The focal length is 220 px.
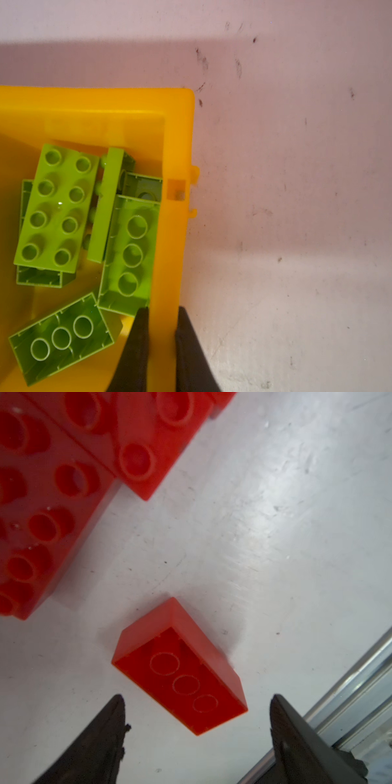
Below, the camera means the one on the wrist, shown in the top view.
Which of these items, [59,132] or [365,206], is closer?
[59,132]

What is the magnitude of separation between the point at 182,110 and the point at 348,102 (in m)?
0.13

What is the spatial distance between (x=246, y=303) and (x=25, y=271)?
0.460 feet

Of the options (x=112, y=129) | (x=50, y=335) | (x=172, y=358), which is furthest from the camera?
(x=50, y=335)

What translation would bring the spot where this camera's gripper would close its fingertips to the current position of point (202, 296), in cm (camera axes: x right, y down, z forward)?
(2.0, 1.3, 5.6)

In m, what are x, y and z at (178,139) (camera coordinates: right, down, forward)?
(-0.008, -0.021, 0.085)

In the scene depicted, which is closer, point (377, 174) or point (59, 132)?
point (59, 132)

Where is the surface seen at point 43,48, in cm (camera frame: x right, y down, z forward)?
(-12.2, -11.1, 15.6)

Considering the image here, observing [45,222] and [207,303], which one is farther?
[207,303]

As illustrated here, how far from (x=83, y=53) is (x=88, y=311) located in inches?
6.82

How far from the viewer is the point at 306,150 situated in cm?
15.6

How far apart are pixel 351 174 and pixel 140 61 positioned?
160mm

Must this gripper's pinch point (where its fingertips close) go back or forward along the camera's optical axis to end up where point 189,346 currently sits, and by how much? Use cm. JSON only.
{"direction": "back", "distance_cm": 2.3}

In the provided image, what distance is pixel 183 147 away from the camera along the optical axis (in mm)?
85

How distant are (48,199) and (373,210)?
0.632 ft

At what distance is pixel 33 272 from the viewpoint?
0.12m

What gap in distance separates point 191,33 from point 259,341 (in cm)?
20.3

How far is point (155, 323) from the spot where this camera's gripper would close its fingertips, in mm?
18

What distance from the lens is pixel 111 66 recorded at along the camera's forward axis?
157 mm

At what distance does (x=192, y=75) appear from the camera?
0.16 meters

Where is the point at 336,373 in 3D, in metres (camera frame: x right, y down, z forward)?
(0.084, 0.101, 0.149)

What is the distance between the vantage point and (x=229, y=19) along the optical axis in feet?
0.53

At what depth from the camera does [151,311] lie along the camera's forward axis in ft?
0.25

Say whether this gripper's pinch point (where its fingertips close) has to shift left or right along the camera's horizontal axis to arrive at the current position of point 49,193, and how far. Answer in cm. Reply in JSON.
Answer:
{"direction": "left", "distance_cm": 5.9}

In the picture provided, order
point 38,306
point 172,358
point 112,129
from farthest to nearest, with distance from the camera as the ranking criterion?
point 38,306 → point 112,129 → point 172,358

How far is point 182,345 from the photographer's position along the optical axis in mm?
71

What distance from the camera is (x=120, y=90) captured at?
0.09 m
